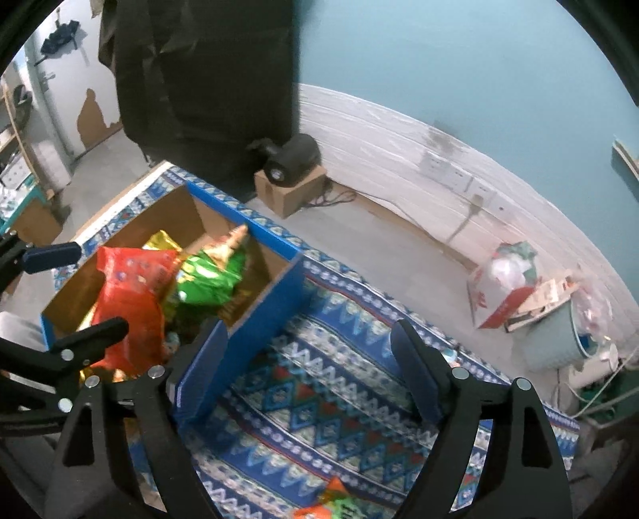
Q1. Along the viewing direction, how far away is pixel (380, 111)? (in m)
A1. 0.650 m.

Q2. Along the viewing direction, how far away is pixel (384, 57)? (in m)
A2. 0.506 m.

Q3. Along the viewing direction, how far away is pixel (106, 183)? (in m)
A3. 1.121 m.

